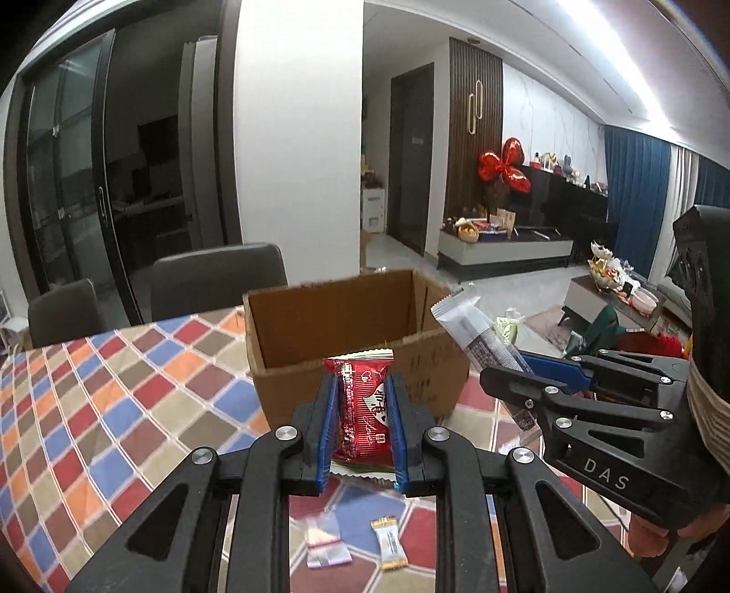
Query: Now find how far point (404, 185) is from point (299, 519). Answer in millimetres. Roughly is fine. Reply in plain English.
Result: The distance of point (299, 519) from point (404, 185) is about 3379 mm.
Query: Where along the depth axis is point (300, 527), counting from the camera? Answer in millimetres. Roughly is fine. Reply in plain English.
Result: Measured from the camera, point (300, 527) is 215 mm away.
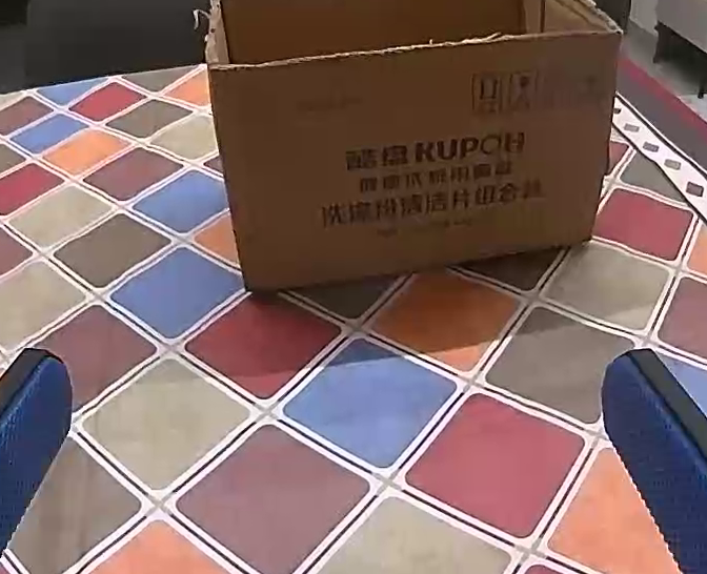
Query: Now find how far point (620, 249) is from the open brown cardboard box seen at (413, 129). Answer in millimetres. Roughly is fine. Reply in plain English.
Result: The distance of the open brown cardboard box seen at (413, 129) from point (620, 249) is about 180 mm.
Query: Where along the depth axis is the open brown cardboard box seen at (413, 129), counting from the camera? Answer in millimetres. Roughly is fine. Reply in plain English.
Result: Measured from the camera, the open brown cardboard box seen at (413, 129) is 334 mm away.
